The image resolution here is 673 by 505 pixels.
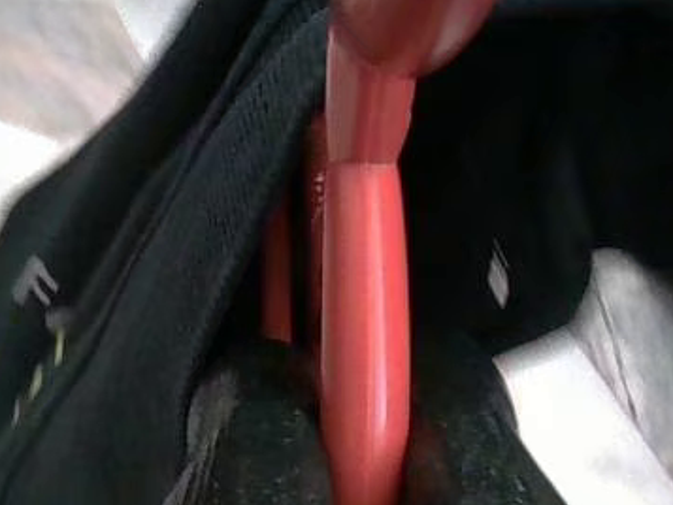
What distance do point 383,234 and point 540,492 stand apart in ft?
0.089

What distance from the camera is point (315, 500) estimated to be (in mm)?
60

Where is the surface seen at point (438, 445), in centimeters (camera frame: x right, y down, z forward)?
(0.9, 1.7, 6.7)

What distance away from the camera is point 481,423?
70 millimetres

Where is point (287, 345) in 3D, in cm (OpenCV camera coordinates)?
(-0.5, 1.0, 8.3)

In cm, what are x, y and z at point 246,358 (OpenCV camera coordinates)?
(-1.0, 1.1, 7.9)

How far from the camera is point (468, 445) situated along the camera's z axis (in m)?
0.067

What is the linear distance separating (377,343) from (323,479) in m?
0.014

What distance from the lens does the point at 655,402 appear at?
46.01 inches

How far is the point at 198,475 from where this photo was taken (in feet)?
0.204

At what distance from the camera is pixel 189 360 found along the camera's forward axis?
0.091m

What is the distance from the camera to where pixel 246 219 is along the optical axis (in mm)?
91

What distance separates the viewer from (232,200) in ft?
0.307

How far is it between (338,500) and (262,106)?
5.0 cm

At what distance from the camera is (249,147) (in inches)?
3.68
